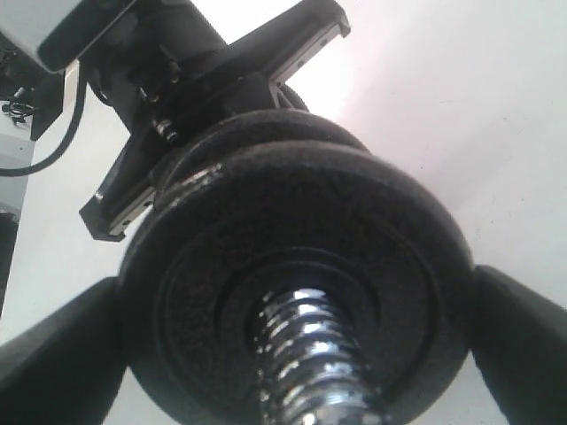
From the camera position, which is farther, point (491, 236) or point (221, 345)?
point (491, 236)

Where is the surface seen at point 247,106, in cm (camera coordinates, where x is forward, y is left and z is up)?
(19.9, 1.6, 4.0)

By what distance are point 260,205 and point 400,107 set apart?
241 mm

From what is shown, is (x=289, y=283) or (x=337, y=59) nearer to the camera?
(x=289, y=283)

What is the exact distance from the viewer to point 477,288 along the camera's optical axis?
0.325 feet

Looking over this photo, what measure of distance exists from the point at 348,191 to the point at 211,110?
130 mm

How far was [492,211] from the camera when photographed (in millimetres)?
221

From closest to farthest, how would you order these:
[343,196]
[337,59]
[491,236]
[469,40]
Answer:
[343,196] → [491,236] → [469,40] → [337,59]

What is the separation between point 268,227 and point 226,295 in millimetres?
18

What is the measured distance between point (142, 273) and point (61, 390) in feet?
0.081

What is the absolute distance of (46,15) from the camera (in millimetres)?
156

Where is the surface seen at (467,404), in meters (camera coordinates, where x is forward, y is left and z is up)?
(0.176, -0.074, -0.084)

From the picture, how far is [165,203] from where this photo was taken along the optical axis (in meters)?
0.089

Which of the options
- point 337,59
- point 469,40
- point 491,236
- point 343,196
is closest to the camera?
point 343,196

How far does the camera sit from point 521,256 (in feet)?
0.659

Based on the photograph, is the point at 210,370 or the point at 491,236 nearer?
the point at 210,370

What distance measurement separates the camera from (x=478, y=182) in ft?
0.769

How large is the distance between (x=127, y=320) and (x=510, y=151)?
21.4 cm

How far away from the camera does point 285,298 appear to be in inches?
3.62

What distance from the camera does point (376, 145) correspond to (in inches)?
11.64

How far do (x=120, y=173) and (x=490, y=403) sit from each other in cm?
19.2

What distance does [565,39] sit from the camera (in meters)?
0.254

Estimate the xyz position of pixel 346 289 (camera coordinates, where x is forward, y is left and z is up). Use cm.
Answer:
(9.3, -1.4, -2.0)
